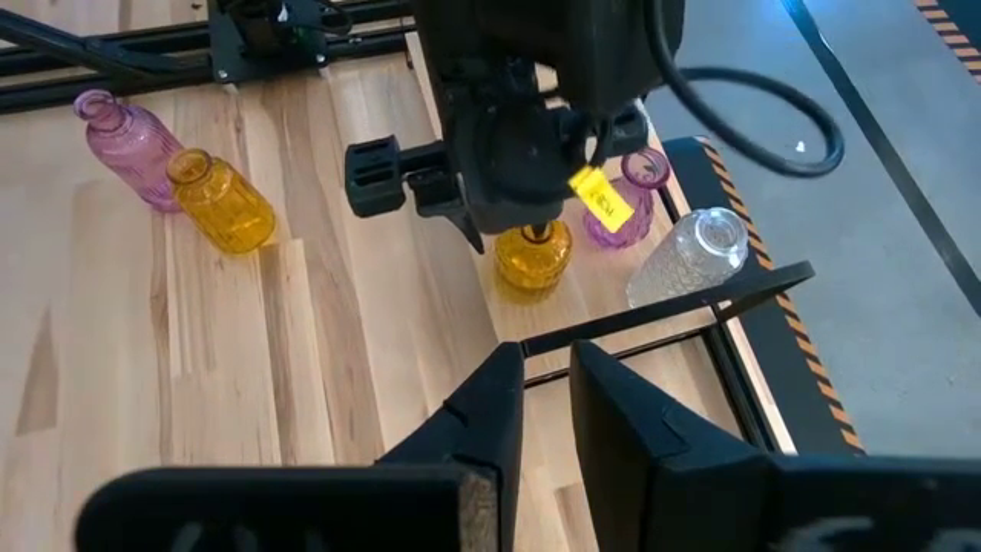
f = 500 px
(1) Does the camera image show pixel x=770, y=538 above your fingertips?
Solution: no
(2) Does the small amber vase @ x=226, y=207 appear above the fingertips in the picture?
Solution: yes
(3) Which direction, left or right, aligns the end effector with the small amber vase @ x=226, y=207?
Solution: left
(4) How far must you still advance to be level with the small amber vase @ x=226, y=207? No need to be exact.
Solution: 334 mm
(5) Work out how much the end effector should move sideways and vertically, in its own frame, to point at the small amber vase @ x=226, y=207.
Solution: left 255 mm / down 41 mm
